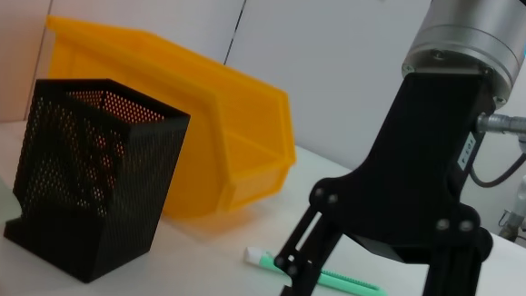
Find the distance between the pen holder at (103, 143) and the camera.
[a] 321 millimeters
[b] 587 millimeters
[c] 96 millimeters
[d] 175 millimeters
[a]
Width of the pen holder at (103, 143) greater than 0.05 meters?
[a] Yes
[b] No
[a]
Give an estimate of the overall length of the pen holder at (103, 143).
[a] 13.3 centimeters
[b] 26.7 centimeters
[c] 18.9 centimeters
[a]
